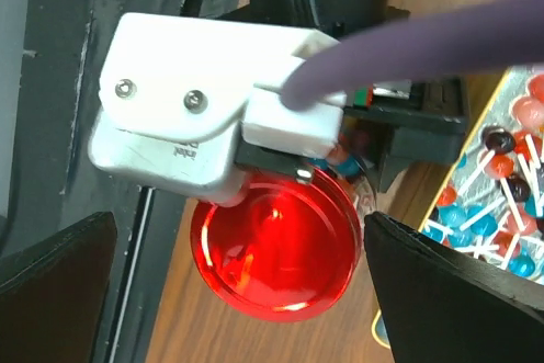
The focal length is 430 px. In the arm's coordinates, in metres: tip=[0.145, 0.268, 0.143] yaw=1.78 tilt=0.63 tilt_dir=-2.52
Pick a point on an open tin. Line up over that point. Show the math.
Open tin: at (523, 173)
Going straight down, the gripper lands at: (299, 135)
Error right in the image ≈ 0.125 m
Error up in the image ≈ -0.010 m
Image right, in the arm's axes = (cos(yaw), sin(yaw)) = (cos(1.78), sin(1.78)) = (-0.208, 0.978)
Image up, in the arm's axes = (-sin(yaw), cos(yaw)) = (-0.978, -0.208)
Move = error right × image right + error up × image up = 0.125 × (-0.208, 0.978) + (-0.010) × (-0.978, -0.208) = (-0.016, 0.124) m
Target = tip + move = (0.145, 0.268) + (-0.016, 0.124) = (0.129, 0.392) m
Distance to move = √((-0.016)² + 0.124²) = 0.125 m
Lined up to begin with (within 0.02 m)? 0.125 ≥ 0.02, so no
